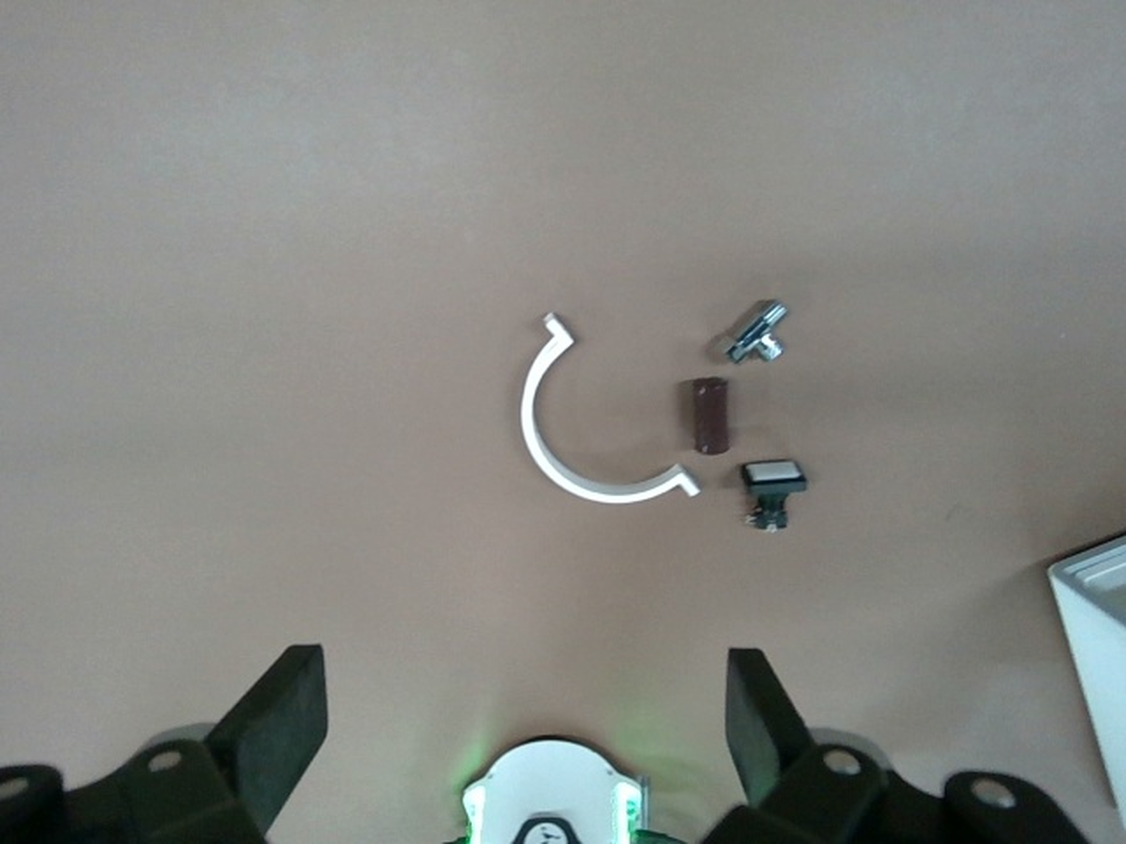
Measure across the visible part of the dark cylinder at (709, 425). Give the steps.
Physical size ≈ 6.4 cm
Opposite edges: (709, 378), (709, 454)
Size in the image = 454 - 378 = 76 px
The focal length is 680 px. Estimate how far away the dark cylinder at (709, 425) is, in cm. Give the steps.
Distance from the camera = focal length × physical size / size in the image = 680 × 6.4 / 76 = 57.3 cm
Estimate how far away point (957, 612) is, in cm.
66.1
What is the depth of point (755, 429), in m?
0.60
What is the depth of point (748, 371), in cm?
58.1
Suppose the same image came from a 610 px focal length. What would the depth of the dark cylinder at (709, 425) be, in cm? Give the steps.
Distance from the camera = focal length × physical size / size in the image = 610 × 6.4 / 76 = 51.4 cm
